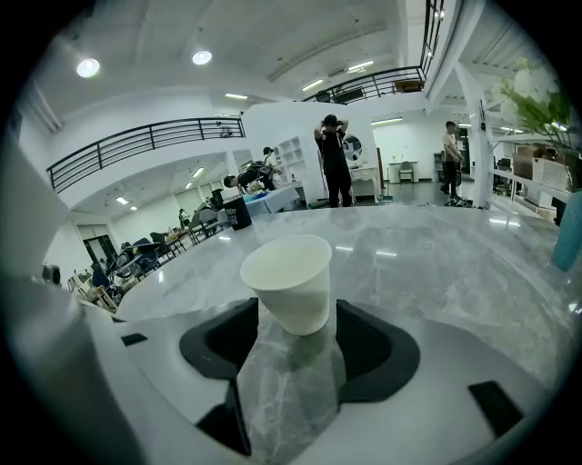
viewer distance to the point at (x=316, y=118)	2.72 metres.
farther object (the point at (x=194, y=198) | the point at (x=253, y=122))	The point at (x=194, y=198).
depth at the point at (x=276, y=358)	0.10 metres.
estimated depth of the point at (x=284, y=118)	3.04 metres.
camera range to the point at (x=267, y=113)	3.18 metres.
